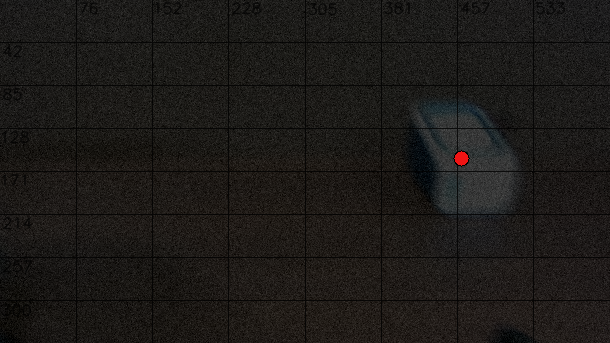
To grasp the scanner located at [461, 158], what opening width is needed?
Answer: 0.117 metres.
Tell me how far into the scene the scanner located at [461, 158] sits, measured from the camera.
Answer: 0.484 metres.
